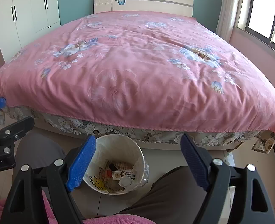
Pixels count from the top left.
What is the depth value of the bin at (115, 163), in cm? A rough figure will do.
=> approx. 70 cm
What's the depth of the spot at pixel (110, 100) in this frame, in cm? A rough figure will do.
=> approx. 38 cm
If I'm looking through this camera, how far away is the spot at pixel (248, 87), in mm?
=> approx. 363 mm
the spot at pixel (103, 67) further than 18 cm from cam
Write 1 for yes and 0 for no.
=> 1
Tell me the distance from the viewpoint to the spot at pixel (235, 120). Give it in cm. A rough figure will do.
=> approx. 37 cm
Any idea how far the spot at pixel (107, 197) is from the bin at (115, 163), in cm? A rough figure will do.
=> approx. 21 cm
